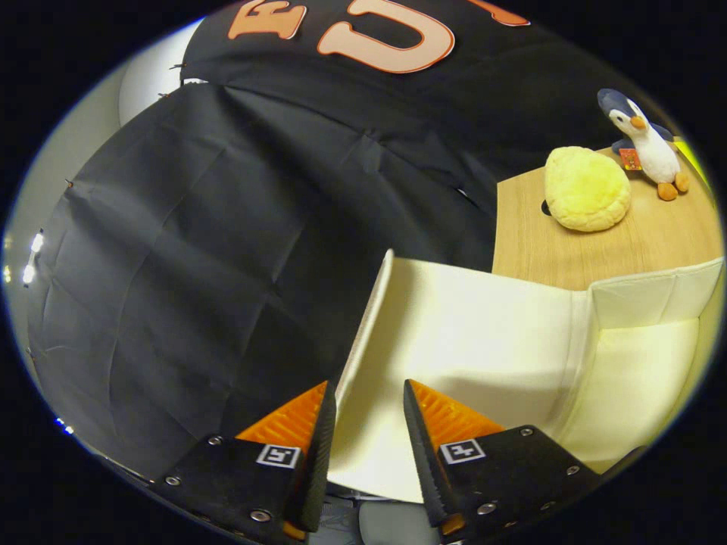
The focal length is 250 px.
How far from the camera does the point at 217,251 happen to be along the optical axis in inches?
23.87

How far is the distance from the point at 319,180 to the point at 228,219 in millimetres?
315

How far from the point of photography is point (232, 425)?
52.7 centimetres

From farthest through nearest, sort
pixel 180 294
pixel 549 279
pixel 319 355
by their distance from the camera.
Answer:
pixel 319 355 → pixel 180 294 → pixel 549 279

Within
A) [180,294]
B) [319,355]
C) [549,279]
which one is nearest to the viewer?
[549,279]

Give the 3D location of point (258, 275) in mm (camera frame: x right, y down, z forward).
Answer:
(-289, 6, 644)

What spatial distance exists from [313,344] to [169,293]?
45.7 centimetres

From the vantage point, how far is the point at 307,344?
67.4 centimetres

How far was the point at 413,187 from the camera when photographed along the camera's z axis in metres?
0.786

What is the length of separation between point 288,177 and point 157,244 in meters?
0.463

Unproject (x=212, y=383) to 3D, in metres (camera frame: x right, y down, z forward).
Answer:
(-0.427, 0.352, 0.539)

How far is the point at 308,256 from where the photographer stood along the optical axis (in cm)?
70.4

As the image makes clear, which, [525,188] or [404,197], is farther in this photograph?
[404,197]

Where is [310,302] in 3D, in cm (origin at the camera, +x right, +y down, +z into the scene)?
(-15.0, 9.7, 69.3)

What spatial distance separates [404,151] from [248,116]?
573mm

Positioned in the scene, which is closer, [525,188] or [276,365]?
[525,188]

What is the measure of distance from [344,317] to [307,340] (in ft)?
0.446

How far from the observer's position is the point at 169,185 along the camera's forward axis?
554mm

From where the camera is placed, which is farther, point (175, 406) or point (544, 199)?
point (175, 406)

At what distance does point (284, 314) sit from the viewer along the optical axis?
2.161 ft

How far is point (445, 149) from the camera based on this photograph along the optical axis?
0.713 metres

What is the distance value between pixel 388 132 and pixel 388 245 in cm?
44.4

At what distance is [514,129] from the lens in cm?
49.5
